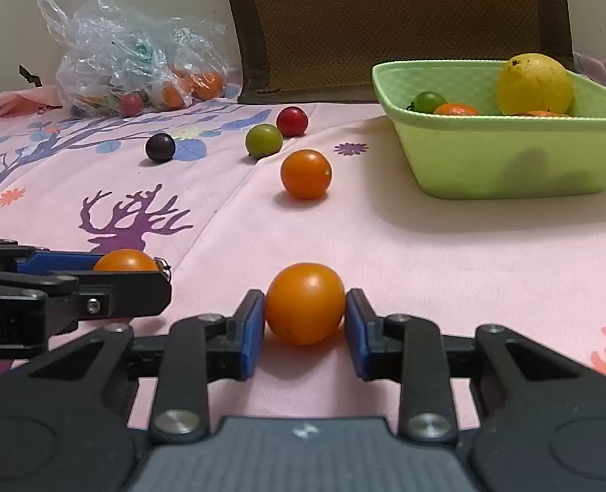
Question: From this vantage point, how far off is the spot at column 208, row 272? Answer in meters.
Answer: 0.204m

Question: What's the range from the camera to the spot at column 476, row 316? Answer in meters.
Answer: 0.161m

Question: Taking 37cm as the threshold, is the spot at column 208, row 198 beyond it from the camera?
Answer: no

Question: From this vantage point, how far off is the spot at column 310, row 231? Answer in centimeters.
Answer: 22.4cm

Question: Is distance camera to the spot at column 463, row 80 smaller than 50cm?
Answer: yes

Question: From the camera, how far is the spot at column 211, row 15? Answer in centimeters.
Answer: 48.1cm

